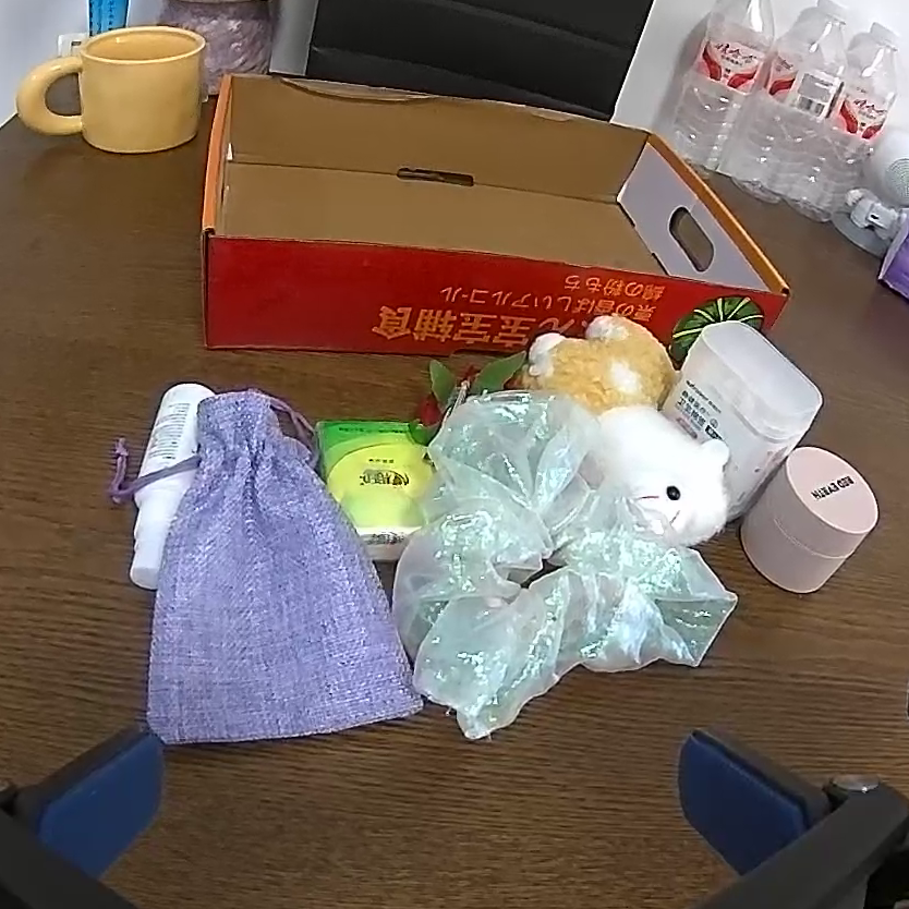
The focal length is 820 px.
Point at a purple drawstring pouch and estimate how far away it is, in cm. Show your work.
Position in the image: (267, 579)
Edge pixels: (138, 577), (362, 544)
Size in the image = √((362 − 138)² + (577 − 544)²) = 226 px
True size ≈ 8.6 cm
Depth = focal length × true size ÷ size in the image = 820 × 8.6 ÷ 226 = 31.2 cm
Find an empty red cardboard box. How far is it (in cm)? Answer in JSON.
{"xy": [485, 317], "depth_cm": 41.6}
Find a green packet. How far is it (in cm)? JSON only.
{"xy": [376, 486], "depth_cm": 34.0}
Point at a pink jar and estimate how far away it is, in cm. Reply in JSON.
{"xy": [812, 519], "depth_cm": 34.7}
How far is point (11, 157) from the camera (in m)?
0.507
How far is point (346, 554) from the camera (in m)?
0.304
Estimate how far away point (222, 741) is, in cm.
27.2
